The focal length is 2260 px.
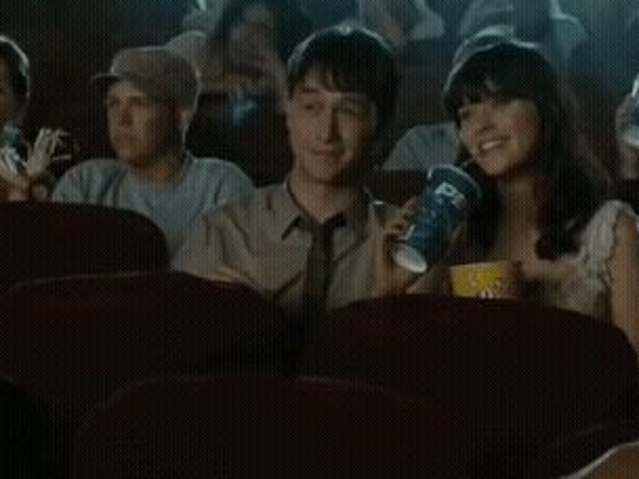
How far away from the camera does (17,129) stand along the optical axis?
4116 millimetres

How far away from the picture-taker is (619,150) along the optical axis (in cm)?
451

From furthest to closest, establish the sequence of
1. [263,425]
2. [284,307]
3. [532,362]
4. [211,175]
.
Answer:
[211,175] → [284,307] → [532,362] → [263,425]

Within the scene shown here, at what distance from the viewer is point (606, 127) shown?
5.00 meters

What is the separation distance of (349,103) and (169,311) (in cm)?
70

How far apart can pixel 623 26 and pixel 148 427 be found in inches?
177

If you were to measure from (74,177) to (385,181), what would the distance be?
63 cm

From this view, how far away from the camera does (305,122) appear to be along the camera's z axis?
3.40m

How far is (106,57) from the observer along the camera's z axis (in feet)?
21.8

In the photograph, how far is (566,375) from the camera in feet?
8.84

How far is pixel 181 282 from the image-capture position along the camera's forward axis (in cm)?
283

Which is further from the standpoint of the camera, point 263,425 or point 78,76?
point 78,76

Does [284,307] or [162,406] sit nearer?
[162,406]

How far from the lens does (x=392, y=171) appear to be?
3.89 metres

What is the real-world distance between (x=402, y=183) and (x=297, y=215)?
1.40 feet

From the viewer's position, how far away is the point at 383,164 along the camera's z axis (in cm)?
448

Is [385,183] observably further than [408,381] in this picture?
Yes

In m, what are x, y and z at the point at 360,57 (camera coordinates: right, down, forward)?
(0.06, -0.27, 3.41)

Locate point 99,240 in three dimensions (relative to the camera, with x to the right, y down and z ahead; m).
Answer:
(-0.33, 0.00, 3.36)

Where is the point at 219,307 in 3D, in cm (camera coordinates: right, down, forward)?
(-13, 9, 284)

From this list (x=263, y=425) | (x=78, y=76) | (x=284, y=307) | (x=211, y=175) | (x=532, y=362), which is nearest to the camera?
(x=263, y=425)

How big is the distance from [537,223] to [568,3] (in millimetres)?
3611

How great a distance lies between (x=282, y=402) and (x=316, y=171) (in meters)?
1.22
